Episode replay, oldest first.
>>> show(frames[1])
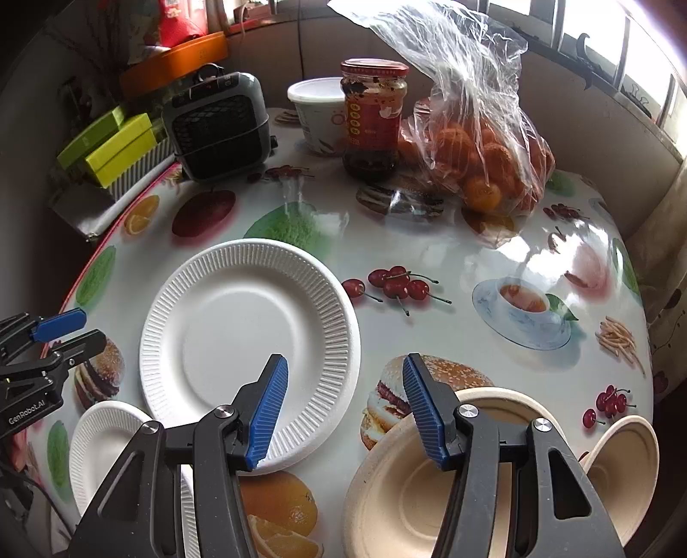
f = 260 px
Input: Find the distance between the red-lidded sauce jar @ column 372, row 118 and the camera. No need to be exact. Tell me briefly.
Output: I'd say 0.21 m.
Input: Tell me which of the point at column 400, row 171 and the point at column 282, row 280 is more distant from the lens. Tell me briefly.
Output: The point at column 400, row 171 lies farther out.
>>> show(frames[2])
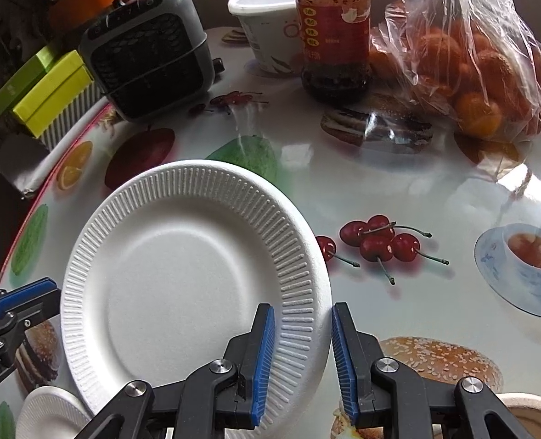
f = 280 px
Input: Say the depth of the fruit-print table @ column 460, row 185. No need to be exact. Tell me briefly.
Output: About 0.17 m from the camera.
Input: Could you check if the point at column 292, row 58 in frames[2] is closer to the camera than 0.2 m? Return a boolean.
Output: False
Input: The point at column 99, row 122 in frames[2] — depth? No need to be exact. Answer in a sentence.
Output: The camera is 0.32 m from the point at column 99, row 122 in frames[2].
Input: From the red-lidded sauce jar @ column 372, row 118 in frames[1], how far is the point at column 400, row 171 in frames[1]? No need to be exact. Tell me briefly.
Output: Somewhere around 0.09 m.
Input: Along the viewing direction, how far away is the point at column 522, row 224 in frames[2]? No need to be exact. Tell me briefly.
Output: Roughly 0.14 m.
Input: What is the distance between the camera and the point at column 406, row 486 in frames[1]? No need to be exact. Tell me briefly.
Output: Estimated at 0.13 m.
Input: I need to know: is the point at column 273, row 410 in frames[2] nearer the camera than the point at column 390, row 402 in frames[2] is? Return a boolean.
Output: False
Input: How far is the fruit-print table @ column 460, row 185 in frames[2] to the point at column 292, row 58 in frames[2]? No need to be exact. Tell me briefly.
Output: They're about 0.20 m apart.
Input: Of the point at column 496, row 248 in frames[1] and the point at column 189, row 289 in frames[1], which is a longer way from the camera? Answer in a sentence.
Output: The point at column 496, row 248 in frames[1] is the more distant one.
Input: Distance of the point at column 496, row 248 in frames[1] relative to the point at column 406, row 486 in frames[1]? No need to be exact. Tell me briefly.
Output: ~0.22 m
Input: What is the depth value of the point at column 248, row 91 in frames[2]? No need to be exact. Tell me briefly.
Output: Estimated at 0.27 m.
